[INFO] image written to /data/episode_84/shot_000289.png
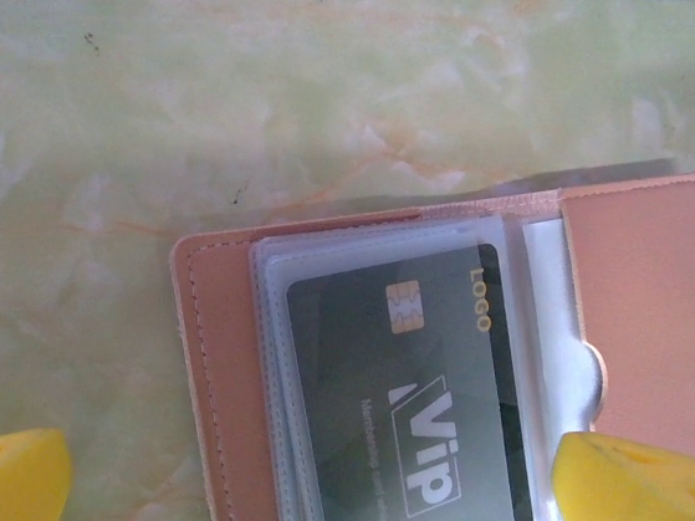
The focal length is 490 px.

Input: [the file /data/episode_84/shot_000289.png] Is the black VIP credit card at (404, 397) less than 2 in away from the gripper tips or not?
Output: yes
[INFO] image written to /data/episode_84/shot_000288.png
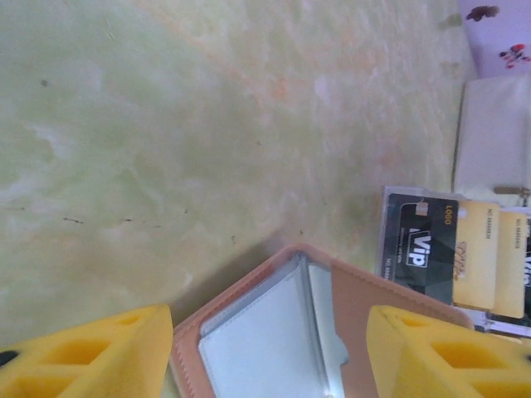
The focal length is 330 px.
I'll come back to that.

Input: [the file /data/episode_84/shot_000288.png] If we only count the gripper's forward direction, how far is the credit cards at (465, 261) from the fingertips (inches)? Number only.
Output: 5.6
